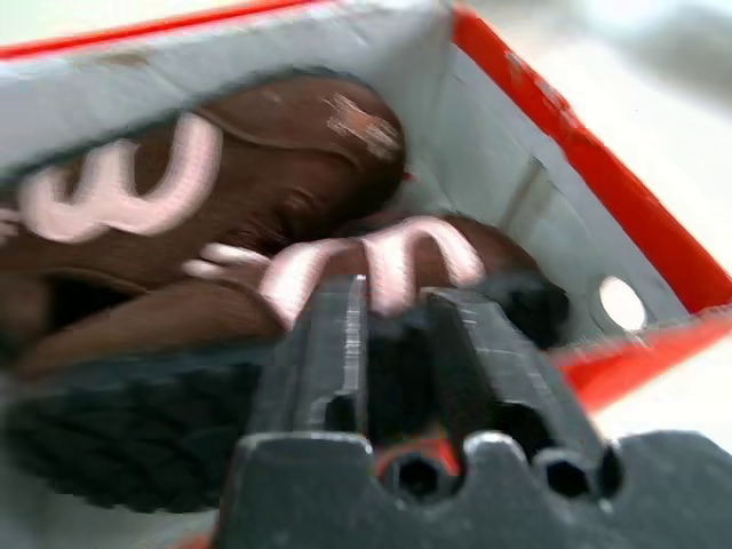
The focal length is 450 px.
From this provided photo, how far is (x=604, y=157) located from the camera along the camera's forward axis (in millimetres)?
134

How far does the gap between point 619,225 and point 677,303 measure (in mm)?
27

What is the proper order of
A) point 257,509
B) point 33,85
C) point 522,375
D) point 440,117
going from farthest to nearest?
point 440,117 → point 33,85 → point 522,375 → point 257,509

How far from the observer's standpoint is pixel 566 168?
148 millimetres

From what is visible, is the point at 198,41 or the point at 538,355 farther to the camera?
the point at 198,41

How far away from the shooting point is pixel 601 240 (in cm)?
14.0

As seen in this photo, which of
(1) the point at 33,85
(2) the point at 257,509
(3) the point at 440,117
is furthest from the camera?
(3) the point at 440,117

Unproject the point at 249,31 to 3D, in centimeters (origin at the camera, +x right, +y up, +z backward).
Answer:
(-3.9, 8.7, -16.1)

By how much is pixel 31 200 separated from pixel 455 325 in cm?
18.5

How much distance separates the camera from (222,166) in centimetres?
15.9

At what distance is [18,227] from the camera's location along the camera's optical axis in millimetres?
155

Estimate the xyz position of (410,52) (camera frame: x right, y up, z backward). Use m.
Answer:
(0.021, 0.093, -0.189)

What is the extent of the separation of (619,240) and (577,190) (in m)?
0.02

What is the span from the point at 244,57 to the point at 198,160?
0.04 metres

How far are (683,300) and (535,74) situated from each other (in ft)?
0.28

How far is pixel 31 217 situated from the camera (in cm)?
16.2

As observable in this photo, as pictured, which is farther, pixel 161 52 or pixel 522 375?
pixel 161 52

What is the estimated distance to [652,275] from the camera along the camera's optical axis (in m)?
0.13

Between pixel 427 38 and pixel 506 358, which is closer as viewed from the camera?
pixel 506 358

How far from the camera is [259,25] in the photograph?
0.529 feet

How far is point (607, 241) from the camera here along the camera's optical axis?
0.453 ft

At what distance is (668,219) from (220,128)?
0.474 ft

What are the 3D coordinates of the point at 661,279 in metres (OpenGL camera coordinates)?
(0.084, -0.002, -0.124)
